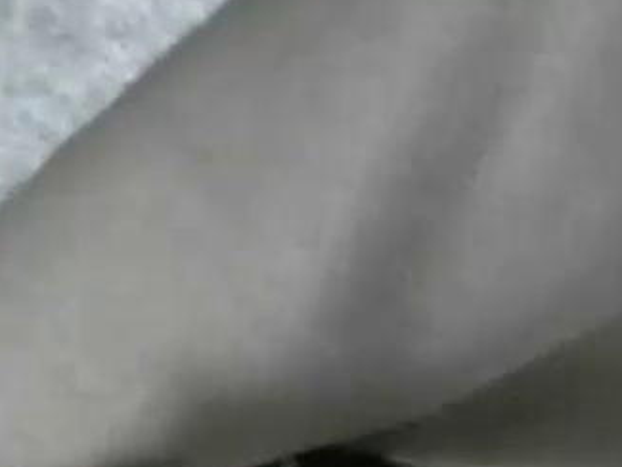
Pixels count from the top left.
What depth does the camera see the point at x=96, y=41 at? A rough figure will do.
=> Approximately 4 inches.
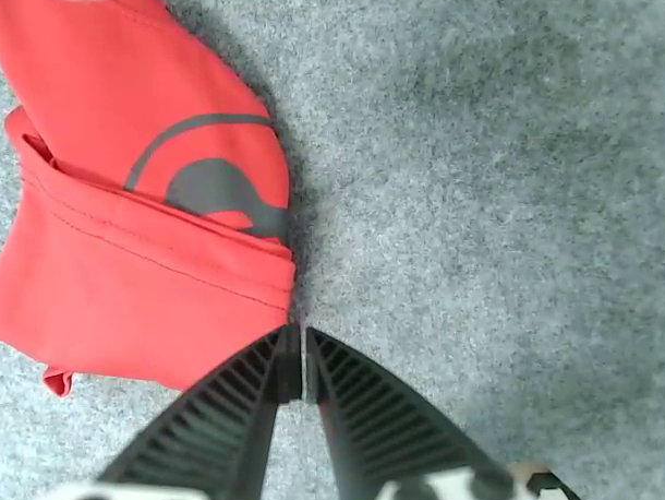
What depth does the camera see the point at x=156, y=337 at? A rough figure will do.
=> Approximately 8 inches.
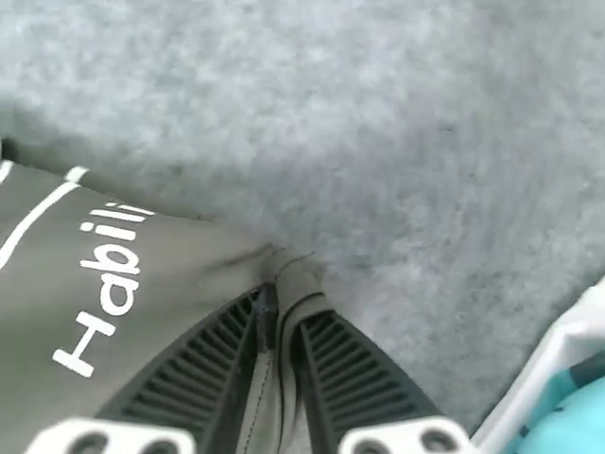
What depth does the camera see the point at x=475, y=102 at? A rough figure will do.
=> Approximately 7 inches.
